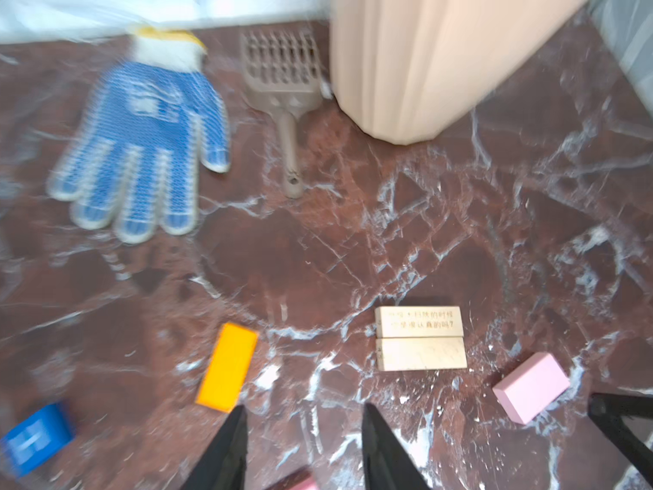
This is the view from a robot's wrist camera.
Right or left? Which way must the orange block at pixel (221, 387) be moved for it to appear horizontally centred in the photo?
right

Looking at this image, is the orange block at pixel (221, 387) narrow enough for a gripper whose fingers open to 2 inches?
yep

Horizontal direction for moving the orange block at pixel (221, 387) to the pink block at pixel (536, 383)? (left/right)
right

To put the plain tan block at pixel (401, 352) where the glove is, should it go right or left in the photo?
left

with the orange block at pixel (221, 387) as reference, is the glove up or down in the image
up

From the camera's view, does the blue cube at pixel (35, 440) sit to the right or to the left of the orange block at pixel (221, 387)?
left

